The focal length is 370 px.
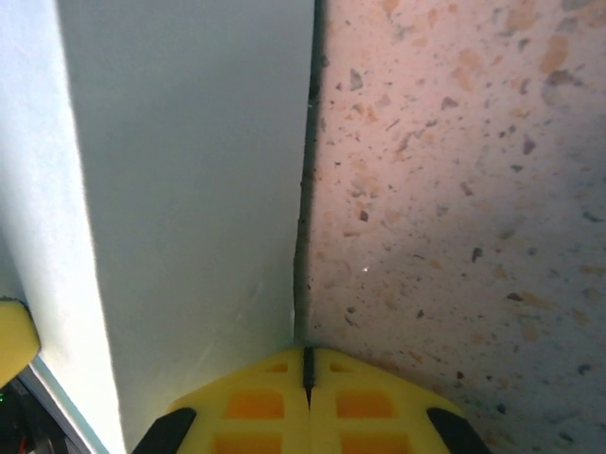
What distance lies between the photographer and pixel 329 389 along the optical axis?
6.9cm

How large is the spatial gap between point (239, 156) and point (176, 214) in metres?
0.015

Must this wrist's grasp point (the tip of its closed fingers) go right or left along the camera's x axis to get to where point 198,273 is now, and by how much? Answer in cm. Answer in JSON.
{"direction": "left", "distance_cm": 2.1}

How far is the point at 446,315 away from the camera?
69 millimetres

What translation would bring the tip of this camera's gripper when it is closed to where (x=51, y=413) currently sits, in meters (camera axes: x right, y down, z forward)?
(-0.229, 0.130, 0.237)

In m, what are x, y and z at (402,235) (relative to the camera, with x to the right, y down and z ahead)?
(0.019, 0.001, 0.070)

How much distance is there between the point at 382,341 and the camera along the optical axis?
0.080 metres

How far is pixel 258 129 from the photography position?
66mm

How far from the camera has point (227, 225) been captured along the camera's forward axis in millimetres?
69

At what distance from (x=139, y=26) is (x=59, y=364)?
0.080 meters

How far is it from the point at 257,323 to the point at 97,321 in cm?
3.2

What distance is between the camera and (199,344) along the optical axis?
73mm

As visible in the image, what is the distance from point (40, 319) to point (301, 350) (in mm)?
62

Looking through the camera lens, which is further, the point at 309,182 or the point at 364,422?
the point at 309,182

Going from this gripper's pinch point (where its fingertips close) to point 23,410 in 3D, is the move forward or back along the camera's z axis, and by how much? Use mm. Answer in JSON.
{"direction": "forward", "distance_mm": 264}

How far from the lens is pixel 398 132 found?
0.066 meters

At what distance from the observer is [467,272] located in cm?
6.4

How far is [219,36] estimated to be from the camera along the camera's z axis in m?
0.055

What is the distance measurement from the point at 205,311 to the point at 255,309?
12 mm

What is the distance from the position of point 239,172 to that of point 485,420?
65 mm

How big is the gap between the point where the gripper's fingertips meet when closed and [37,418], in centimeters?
38.2

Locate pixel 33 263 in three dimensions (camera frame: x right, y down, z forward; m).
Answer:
(-0.056, 0.007, 0.076)

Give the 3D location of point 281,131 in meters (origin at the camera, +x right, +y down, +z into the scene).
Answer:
(-0.004, -0.019, 0.069)
